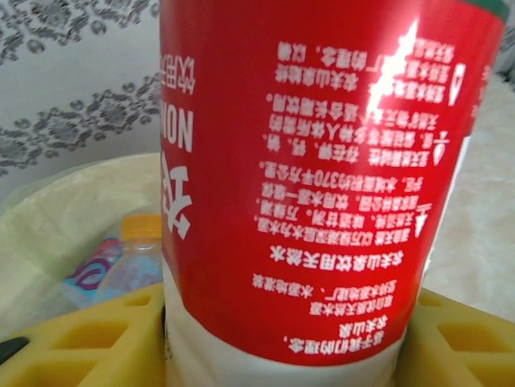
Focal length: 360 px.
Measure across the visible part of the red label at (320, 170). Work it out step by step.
Physical size ~ 4.7 cm
Edges: (161, 170), (457, 170)
Size in pixels = 457 - 161 = 296 px
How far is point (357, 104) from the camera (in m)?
0.043
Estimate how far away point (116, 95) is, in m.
0.410
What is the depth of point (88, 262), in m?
0.273
